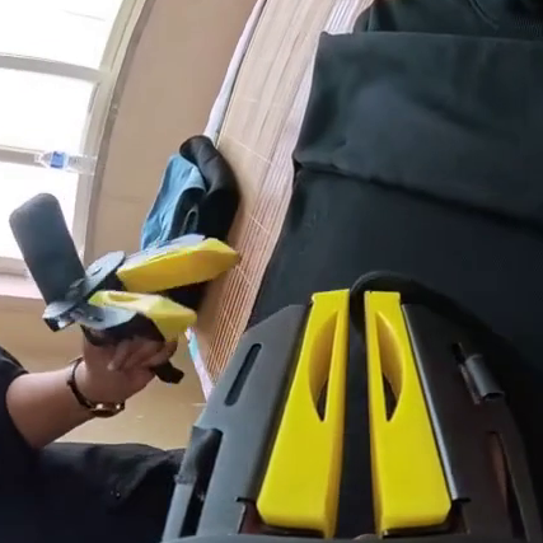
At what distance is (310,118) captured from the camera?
42.5 cm

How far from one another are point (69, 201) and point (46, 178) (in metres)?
0.153

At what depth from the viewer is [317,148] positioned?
1.398ft

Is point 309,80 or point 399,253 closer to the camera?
point 399,253

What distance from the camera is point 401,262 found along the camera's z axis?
0.297 m

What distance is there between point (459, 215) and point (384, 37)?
0.665 ft

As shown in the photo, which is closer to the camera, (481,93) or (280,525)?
(280,525)

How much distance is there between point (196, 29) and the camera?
122.5 centimetres

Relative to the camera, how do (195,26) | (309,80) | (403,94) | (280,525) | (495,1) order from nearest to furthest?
(280,525) → (495,1) → (403,94) → (309,80) → (195,26)

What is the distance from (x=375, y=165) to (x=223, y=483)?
0.319 metres

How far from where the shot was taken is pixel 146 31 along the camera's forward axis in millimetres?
1182

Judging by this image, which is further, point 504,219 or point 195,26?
point 195,26

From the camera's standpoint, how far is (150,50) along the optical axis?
122.4 cm

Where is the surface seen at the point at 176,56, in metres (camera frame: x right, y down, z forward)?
(-0.401, -0.826, 1.263)

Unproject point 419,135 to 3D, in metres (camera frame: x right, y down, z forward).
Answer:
(0.119, -0.117, 0.273)

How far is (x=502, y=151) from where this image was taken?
0.664 ft

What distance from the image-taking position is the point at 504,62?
19.8 centimetres

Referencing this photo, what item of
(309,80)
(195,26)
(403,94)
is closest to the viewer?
(403,94)

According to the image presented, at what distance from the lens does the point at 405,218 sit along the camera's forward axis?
300 mm

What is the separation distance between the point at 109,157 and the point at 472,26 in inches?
57.96

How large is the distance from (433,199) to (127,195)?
149.1 cm

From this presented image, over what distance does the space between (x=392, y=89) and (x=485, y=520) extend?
348mm

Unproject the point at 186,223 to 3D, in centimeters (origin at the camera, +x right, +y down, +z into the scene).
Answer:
(-17.3, -9.7, 72.0)
